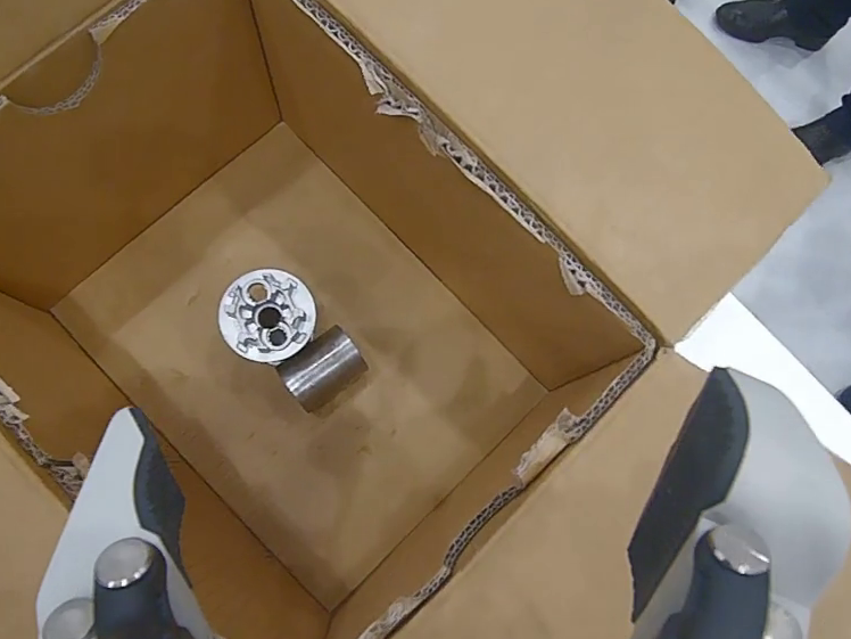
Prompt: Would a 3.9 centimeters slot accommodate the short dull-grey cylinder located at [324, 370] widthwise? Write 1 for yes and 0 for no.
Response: 0

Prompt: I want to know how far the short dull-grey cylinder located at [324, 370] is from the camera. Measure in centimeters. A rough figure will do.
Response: It's 35 centimeters away.

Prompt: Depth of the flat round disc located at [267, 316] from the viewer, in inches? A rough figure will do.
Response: Roughly 13 inches.

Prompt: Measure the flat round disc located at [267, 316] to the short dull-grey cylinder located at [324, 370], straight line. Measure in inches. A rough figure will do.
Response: Best guess: 2 inches.

